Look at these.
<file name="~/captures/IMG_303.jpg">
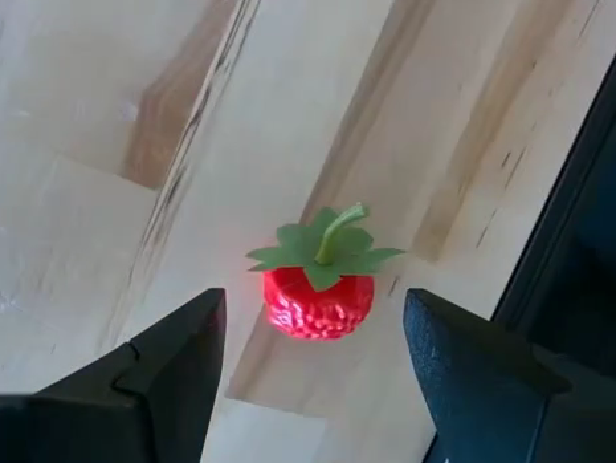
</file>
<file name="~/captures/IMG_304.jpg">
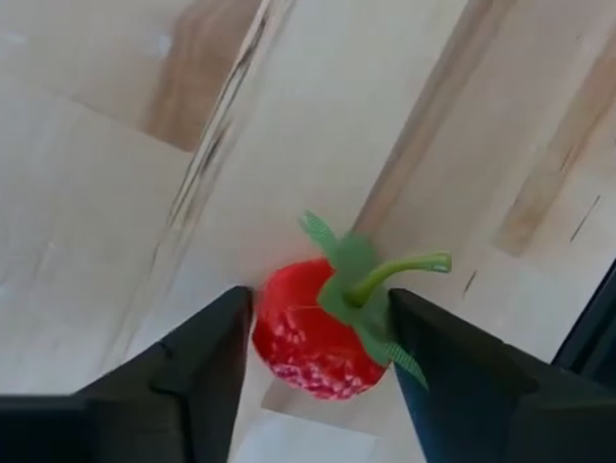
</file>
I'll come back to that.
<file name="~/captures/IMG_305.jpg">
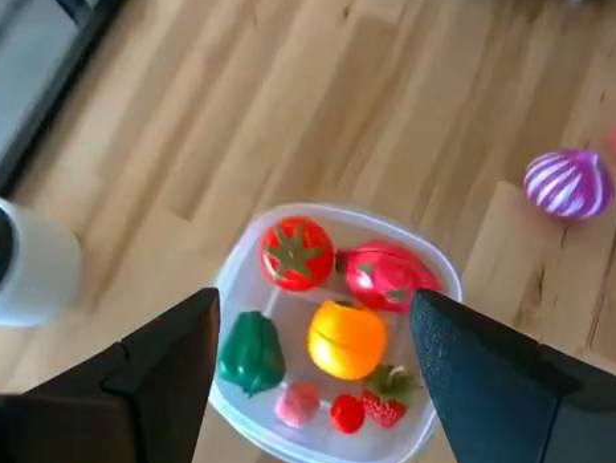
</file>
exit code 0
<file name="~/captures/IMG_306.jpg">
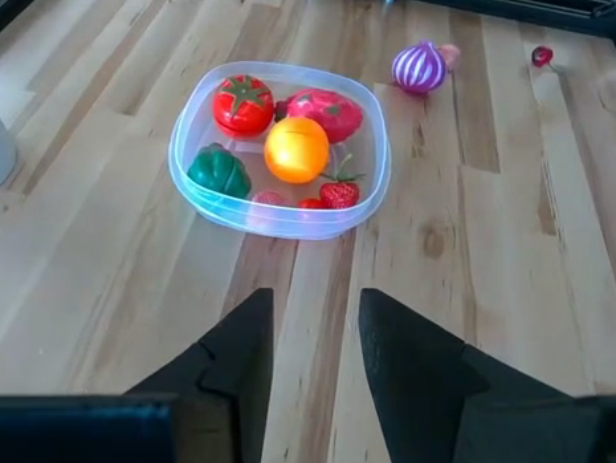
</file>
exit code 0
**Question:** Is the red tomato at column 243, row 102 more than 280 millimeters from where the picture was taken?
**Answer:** yes

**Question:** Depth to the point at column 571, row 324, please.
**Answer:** roughly 325 millimeters

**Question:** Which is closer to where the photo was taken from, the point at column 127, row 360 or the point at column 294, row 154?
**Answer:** the point at column 127, row 360

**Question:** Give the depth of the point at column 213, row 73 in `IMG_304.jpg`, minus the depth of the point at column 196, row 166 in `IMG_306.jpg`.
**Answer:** -234 millimeters

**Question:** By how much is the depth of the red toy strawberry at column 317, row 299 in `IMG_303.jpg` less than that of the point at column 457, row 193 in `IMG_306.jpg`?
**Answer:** 270 millimeters

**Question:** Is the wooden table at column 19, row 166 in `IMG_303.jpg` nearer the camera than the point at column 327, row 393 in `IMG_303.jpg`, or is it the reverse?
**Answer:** the wooden table at column 19, row 166 in `IMG_303.jpg`

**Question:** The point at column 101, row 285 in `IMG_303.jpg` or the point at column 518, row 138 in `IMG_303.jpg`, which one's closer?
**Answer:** the point at column 101, row 285 in `IMG_303.jpg`

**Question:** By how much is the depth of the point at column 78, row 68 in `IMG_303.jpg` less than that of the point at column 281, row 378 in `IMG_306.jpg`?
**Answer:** 179 millimeters

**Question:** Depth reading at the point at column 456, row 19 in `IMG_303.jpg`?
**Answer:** roughly 128 millimeters

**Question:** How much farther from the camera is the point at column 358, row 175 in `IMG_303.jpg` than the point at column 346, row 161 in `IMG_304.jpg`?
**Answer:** 32 millimeters

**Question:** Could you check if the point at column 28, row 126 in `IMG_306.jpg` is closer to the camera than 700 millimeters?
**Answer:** yes

